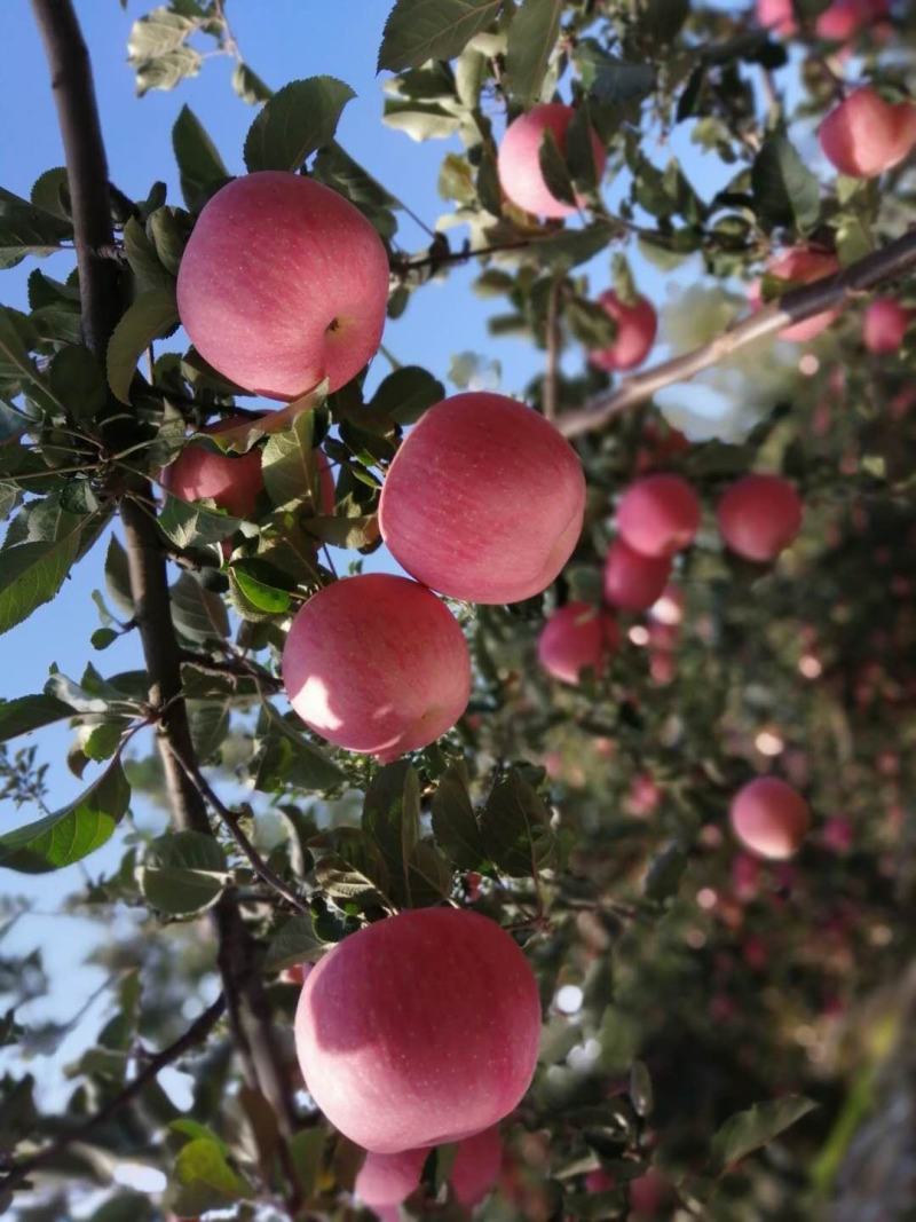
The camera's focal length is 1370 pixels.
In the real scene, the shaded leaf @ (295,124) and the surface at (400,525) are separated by 14.8cm, point to point.
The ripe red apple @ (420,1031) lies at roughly 47.2cm from the camera.
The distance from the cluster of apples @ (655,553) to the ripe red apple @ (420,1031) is 65.0cm.
